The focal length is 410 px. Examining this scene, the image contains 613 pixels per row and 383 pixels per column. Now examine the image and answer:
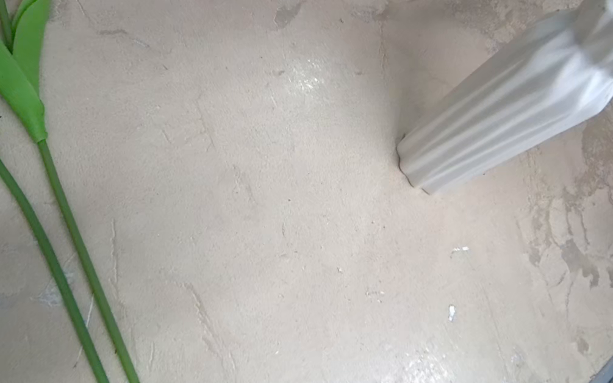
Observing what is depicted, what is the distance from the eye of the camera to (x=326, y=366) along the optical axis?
0.896 ft

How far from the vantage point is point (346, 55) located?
0.354m

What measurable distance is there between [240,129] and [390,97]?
0.450 feet

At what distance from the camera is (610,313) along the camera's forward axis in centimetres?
36.4

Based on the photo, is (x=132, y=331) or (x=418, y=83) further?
(x=418, y=83)

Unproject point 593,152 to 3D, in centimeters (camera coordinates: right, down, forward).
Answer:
(30.9, -4.0, 42.1)

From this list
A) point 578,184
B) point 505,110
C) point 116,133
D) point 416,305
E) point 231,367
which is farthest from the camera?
point 578,184

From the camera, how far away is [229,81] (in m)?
0.312

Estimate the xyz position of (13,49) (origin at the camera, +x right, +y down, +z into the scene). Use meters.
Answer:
(-0.175, -0.081, 0.258)

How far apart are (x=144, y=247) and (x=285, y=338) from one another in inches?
4.11

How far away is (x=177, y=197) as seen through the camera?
0.906ft

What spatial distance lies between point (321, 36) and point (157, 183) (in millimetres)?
180

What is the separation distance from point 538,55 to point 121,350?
27.3cm

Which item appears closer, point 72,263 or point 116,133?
point 72,263

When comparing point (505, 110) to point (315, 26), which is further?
point (315, 26)

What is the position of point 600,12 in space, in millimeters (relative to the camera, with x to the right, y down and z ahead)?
(135, -77, 178)

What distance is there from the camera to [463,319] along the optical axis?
0.315 m

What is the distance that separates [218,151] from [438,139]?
156 mm

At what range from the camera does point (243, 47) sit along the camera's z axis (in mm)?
325

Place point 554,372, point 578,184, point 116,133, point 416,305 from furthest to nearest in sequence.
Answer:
point 578,184 → point 554,372 → point 416,305 → point 116,133

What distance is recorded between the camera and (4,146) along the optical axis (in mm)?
255

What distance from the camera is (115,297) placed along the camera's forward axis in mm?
249

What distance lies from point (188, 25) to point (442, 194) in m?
0.238
